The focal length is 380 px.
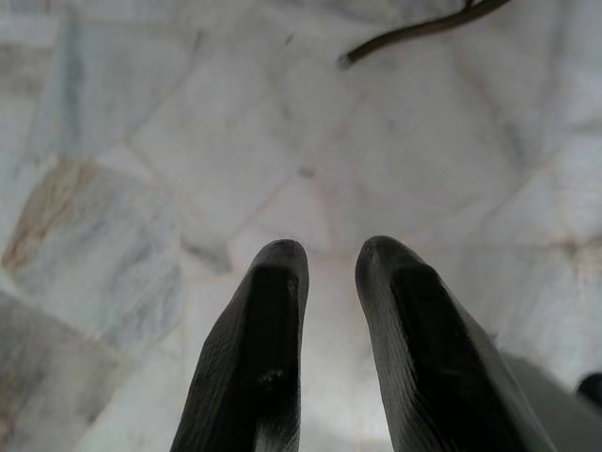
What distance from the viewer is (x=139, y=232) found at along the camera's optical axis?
79.1 cm

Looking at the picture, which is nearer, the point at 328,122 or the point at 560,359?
the point at 560,359

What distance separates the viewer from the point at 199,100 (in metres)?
0.82

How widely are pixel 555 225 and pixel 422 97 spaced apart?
35.2 centimetres

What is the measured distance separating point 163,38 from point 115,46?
11.5cm

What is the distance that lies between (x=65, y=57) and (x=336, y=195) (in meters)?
0.71

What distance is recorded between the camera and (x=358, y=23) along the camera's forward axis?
0.81 metres

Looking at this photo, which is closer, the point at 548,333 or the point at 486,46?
the point at 548,333

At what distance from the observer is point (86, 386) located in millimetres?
773

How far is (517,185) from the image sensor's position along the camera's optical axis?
0.70m

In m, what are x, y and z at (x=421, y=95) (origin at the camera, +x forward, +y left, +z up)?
(0.792, -0.244, 0.270)

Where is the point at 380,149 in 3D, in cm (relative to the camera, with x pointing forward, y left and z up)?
(76.8, -15.3, 15.4)

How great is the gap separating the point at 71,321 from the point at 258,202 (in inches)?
18.42

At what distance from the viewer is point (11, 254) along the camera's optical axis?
0.84 m

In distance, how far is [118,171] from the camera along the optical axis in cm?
82.4

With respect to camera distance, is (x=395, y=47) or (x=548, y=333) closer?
(x=548, y=333)

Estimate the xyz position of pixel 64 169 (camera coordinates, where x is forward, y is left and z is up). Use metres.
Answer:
(0.844, 0.532, 0.124)

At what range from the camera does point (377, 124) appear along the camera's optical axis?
78.1cm

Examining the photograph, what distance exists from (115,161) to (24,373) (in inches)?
19.40

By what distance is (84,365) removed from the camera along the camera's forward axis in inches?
30.67

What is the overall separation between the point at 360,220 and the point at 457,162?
0.23 m
